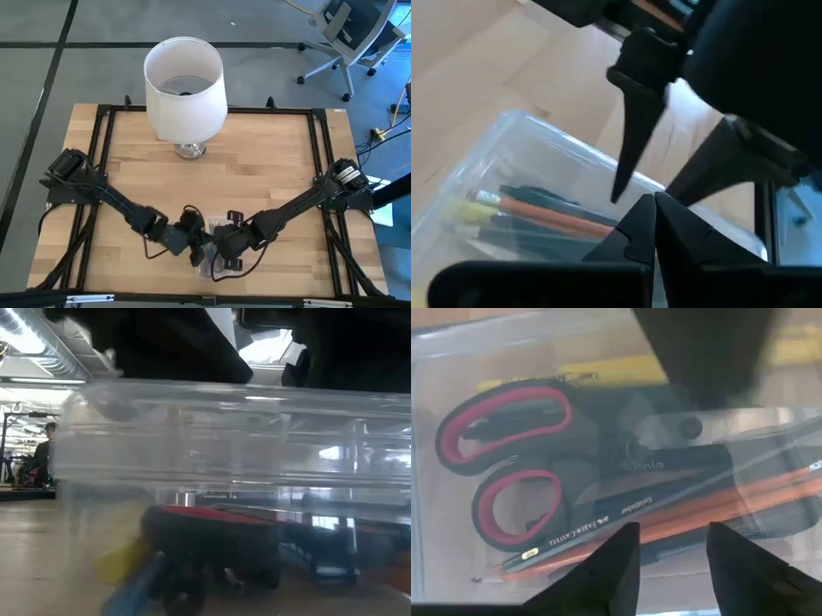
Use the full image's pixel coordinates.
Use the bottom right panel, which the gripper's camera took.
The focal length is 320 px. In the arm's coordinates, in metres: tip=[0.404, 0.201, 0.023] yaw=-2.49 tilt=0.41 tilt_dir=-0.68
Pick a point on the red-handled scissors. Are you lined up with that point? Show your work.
Red-handled scissors: pixel (513, 458)
Where the gripper would land: (680, 531)
Error right in the picture ~ -0.085 m
Error up in the picture ~ 0.036 m
Picture right, in the arm's axes = (cos(yaw), sin(yaw)) = (cos(-2.49), sin(-2.49)) = (-0.795, -0.606)
Picture up, in the arm's axes = (-sin(yaw), cos(yaw)) = (0.606, -0.795)
Move = error right * picture right + error up * picture up = -0.085 * (-0.795, -0.606) + 0.036 * (0.606, -0.795) = (0.089, 0.023) m
Goal = tip + move = (0.404, 0.201) + (0.089, 0.023) = (0.493, 0.224) m
Length of the move = sqrt(0.089**2 + 0.023**2) = 0.092 m
Lined up (within 0.02 m)? 0.092 >= 0.02, so no
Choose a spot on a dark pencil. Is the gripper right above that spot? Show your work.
Dark pencil: pixel (627, 512)
Where the gripper would land: (680, 531)
Error right in the picture ~ -0.025 m
Error up in the picture ~ 0.009 m
Picture right, in the arm's axes = (cos(yaw), sin(yaw)) = (cos(-2.49), sin(-2.49)) = (-0.795, -0.606)
Picture up, in the arm's axes = (-sin(yaw), cos(yaw)) = (0.606, -0.795)
Move = error right * picture right + error up * picture up = -0.025 * (-0.795, -0.606) + 0.009 * (0.606, -0.795) = (0.025, 0.008) m
Goal = tip + move = (0.404, 0.201) + (0.025, 0.008) = (0.429, 0.209) m
Length of the move = sqrt(0.025**2 + 0.008**2) = 0.026 m
Lined up (within 0.02 m)? 0.026 >= 0.02, so no
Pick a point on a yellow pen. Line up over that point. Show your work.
Yellow pen: pixel (618, 369)
Where the gripper would land: (680, 531)
Error right in the picture ~ -0.031 m
Error up in the picture ~ 0.080 m
Picture right, in the arm's axes = (cos(yaw), sin(yaw)) = (cos(-2.49), sin(-2.49)) = (-0.795, -0.606)
Picture up, in the arm's axes = (-sin(yaw), cos(yaw)) = (0.606, -0.795)
Move = error right * picture right + error up * picture up = -0.031 * (-0.795, -0.606) + 0.080 * (0.606, -0.795) = (0.073, -0.045) m
Goal = tip + move = (0.404, 0.201) + (0.073, -0.045) = (0.477, 0.156) m
Length of the move = sqrt(0.073**2 + (-0.045)**2) = 0.086 m
Already lined up (within 0.02 m)? 0.086 >= 0.02, so no
